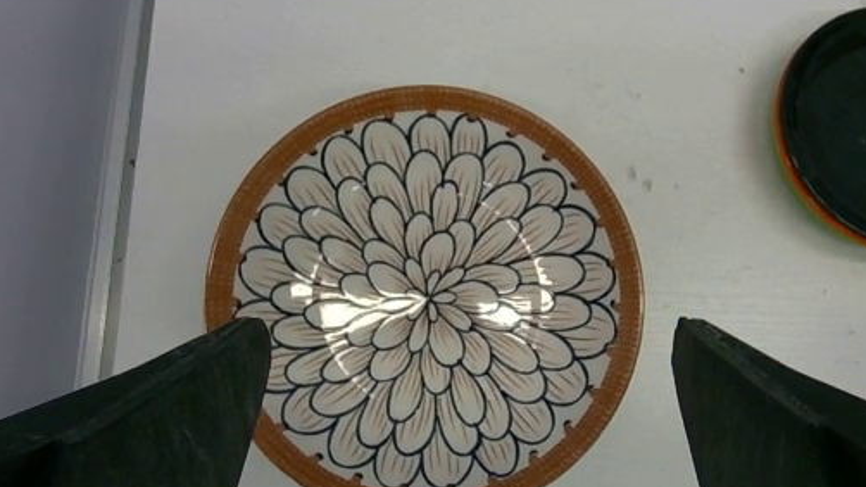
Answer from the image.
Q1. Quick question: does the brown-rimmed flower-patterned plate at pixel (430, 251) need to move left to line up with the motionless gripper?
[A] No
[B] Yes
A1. A

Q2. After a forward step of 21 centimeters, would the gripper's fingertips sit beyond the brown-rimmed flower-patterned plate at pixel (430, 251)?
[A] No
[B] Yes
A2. B

